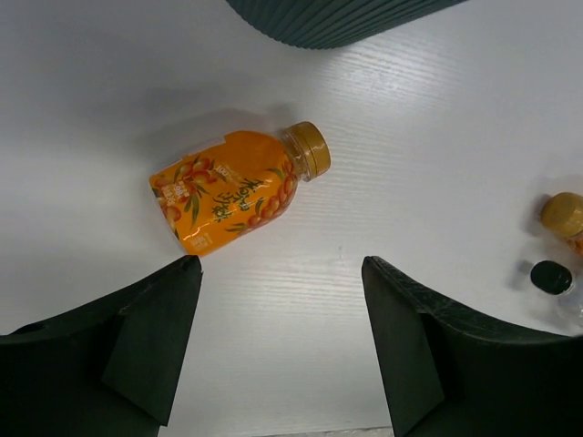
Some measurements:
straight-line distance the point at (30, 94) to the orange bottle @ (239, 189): 15.1 cm
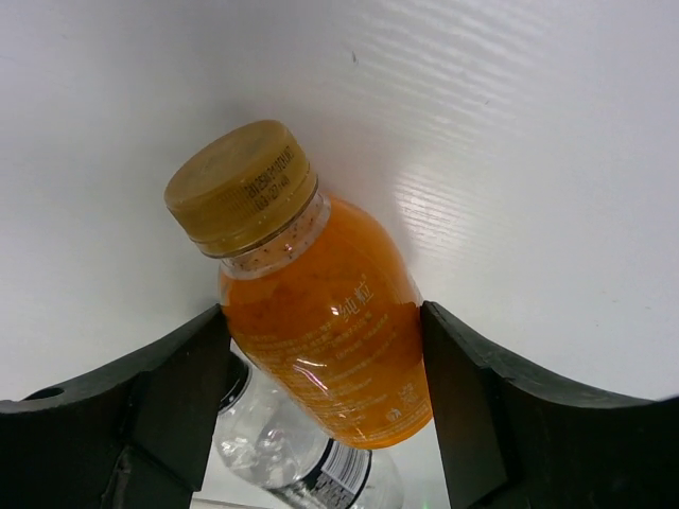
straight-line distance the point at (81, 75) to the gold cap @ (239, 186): 8.8 cm
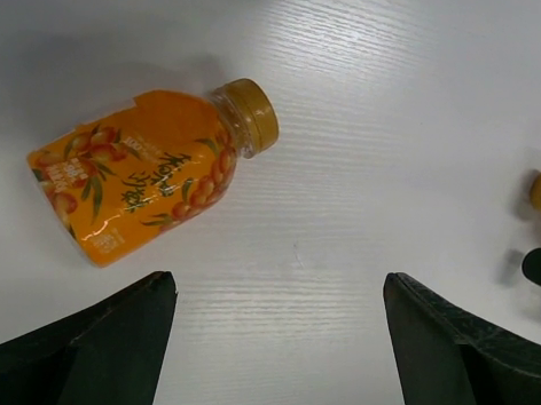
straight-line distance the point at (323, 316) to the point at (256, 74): 16.9 cm
